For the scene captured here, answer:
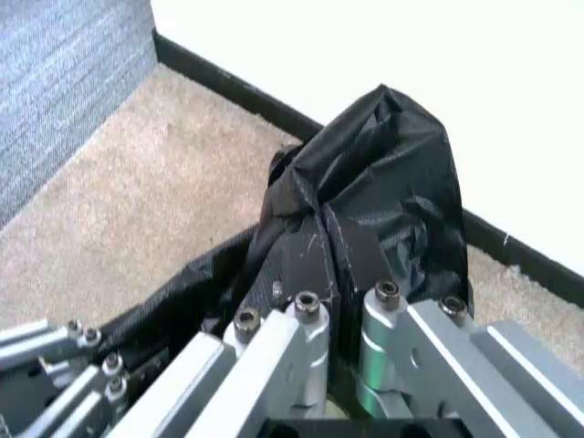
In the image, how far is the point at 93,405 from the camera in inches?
5.00

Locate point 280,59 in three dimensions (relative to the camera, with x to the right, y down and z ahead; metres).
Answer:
(-0.018, -0.219, 0.540)

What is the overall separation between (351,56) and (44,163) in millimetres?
572

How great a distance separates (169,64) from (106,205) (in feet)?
0.97

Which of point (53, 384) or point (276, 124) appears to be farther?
point (276, 124)

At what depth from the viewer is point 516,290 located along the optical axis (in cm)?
53.4

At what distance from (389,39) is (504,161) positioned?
22.8 centimetres

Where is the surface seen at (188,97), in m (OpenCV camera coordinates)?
(-0.224, -0.200, 0.644)

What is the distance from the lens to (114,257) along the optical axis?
1.571ft

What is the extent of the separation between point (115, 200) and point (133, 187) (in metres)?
0.04

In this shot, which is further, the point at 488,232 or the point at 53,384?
the point at 488,232

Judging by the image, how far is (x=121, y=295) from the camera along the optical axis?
1.495ft

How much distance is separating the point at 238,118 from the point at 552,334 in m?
0.66

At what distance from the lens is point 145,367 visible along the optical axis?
0.545 ft

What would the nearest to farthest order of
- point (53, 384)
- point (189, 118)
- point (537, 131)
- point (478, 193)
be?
point (53, 384), point (537, 131), point (478, 193), point (189, 118)

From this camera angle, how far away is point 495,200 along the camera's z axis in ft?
1.62

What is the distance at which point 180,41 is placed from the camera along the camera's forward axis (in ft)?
2.07

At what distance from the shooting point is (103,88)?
2.081 ft

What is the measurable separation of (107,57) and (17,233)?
0.36 m

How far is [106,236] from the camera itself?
492 millimetres

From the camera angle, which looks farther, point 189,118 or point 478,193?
point 189,118

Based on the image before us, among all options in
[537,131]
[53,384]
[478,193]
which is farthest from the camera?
[478,193]

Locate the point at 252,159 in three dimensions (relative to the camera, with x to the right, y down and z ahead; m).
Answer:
(-0.077, -0.090, 0.594)
